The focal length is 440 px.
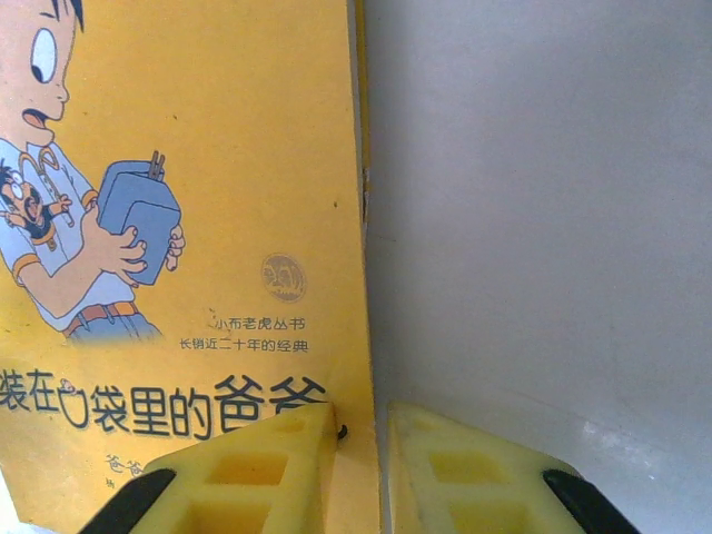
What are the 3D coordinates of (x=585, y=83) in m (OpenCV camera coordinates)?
(0.036, -0.028, 0.067)

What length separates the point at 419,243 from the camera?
3.36 inches

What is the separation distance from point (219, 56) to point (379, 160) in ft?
0.12

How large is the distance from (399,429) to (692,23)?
7.5cm

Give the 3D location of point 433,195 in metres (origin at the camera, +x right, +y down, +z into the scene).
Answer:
(0.015, -0.013, 0.082)

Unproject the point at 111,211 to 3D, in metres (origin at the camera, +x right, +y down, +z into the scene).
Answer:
(-0.054, -0.012, 0.097)

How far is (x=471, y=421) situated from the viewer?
9.3cm

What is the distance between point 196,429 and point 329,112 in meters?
0.08

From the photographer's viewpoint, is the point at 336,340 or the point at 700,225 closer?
the point at 700,225

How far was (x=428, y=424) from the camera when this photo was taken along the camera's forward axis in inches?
3.10

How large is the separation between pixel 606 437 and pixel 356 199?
0.07 metres

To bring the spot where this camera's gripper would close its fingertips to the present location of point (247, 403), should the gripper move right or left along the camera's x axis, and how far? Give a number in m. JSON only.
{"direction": "left", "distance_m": 0.026}

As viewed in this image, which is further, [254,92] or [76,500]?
[76,500]

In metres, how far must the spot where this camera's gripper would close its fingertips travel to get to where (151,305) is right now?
0.06

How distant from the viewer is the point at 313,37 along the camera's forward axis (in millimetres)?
75

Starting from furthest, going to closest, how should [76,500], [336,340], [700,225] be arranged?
[76,500]
[336,340]
[700,225]

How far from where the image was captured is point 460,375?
91 mm

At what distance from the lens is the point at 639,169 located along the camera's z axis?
0.222ft

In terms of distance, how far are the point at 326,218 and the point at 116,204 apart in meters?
0.05

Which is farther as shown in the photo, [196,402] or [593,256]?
[196,402]

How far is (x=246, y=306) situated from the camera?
0.304 feet

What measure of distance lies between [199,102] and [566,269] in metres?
0.07

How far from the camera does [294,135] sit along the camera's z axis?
8.1 centimetres

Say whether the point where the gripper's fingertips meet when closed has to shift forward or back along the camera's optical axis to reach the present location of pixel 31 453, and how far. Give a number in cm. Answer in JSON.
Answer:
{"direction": "forward", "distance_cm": 4.0}

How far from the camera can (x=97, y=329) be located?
0.11 metres

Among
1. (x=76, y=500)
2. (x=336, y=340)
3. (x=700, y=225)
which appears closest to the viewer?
(x=700, y=225)

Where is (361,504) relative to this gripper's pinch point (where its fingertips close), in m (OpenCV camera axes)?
(0.000, 0.019, 0.002)
